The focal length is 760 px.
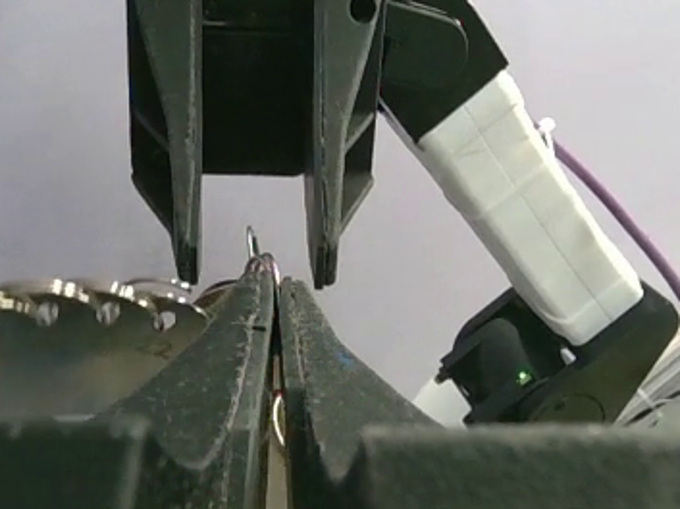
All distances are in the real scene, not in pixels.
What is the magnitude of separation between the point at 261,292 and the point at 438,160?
254mm

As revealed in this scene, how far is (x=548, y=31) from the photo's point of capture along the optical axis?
71.1 cm

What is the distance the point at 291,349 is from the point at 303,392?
0.60 inches

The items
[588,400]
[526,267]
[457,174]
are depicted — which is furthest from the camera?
[588,400]

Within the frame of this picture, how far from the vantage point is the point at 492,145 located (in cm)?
37.5

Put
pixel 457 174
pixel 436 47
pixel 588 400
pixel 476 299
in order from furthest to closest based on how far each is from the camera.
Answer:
pixel 476 299, pixel 588 400, pixel 457 174, pixel 436 47

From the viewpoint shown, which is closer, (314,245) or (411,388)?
(314,245)

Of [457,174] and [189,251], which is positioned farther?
[457,174]

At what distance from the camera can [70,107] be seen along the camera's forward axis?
0.694 m

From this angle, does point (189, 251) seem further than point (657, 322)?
No

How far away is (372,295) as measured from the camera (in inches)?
30.67

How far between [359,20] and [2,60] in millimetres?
568

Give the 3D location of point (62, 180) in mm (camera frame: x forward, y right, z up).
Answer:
(711, -269, 71)

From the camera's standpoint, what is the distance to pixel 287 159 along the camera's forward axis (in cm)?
26.1

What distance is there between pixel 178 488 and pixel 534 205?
383mm

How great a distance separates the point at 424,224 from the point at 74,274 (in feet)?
1.156

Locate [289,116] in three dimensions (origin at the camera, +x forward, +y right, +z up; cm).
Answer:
(25.4, -1.7, 4.7)

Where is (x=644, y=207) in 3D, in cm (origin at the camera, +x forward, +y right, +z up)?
(77.3, 30.3, 4.8)

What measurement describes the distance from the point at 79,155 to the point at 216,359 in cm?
66.1

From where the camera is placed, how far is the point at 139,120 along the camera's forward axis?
23.3 centimetres

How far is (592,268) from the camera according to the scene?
17.12 inches

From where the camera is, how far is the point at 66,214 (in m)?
0.719

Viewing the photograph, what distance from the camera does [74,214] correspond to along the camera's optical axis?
0.720 meters
